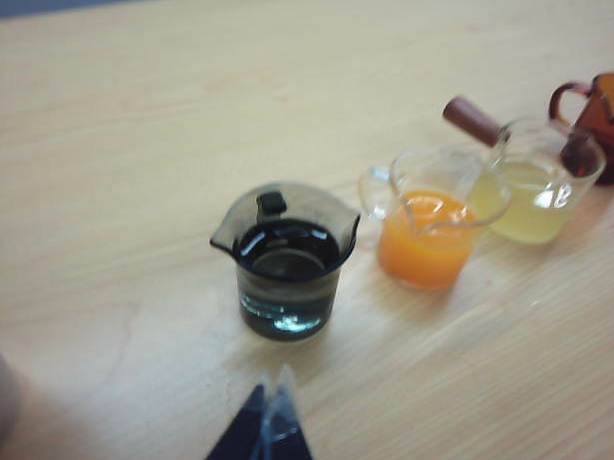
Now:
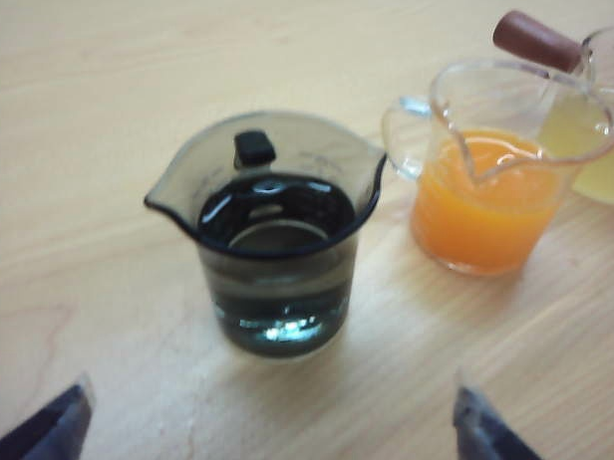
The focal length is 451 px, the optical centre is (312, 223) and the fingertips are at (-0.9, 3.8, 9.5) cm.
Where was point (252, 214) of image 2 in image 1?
[268, 244]
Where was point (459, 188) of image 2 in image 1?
[407, 233]
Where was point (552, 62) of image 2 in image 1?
[483, 138]
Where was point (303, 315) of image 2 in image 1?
[302, 313]
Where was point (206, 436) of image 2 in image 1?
[238, 389]
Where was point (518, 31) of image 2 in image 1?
[460, 114]
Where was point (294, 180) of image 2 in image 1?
[299, 225]
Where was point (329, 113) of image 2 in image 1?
[319, 162]
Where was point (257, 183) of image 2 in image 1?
[274, 226]
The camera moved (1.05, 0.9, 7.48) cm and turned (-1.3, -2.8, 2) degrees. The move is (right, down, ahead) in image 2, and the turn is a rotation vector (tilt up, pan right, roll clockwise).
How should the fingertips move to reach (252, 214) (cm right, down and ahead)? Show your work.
In image 1: (268, 244)
Lens distortion: small
Without the rotation = (268, 244) rotated by (1.3, 2.8, -2) degrees = (291, 235)
Parallax in x = 291 - 252 = 39 px
Pixels from centre = 291 - 312 = -21 px
Depth = (focal length * move right - pixels from centre * move ahead) / parallax = (451 * 1.05 - (-21) * 7.48) / 39 = (473.55 - (-157.08)) / 39 = 630.63 / 39 = 16.2 cm
Right of the camera = (x - centre x) * depth / focal length = (252 - 312) * 16.2 / 451 = -2.2 cm
Down from the camera = (y - centre y) * depth / focal length = (214 - 223) * 16.2 / 451 = -0.3 cm
From the fingertips = (right, down, depth) - fingertips = (-2.2, -0.3, 16.2) - (-0.9, 3.8, 9.5) = (-1.3, -4.1, 6.7) cm
Is that point where the fingertips would close? no
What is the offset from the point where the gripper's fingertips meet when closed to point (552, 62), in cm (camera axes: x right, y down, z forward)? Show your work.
In image 1: (483, 138)
Lens distortion: small
Without the rotation = (483, 138) rotated by (1.3, 2.8, -2) degrees = (506, 119)
Parallax in y = 119 - 62 = 57 px
Pixels from centre = 119 - 223 = -104 px
Depth = (focal length * move down - pixels from centre * move ahead) / parallax = (451 * 0.9 - (-104) * 7.48) / 57 = (405.9 - (-777.92)) / 57 = 1183.82 / 57 = 20.8 cm
Right of the camera = (x - centre x) * depth / focal length = (552 - 312) * 20.8 / 451 = 11.1 cm
Down from the camera = (y - centre y) * depth / focal length = (62 - 223) * 20.8 / 451 = -7.4 cm
From the fingertips = (right, down, depth) - fingertips = (11.1, -7.4, 20.8) - (-0.9, 3.8, 9.5) = (12.0, -11.2, 11.3) cm
Is that point where the fingertips would close? no
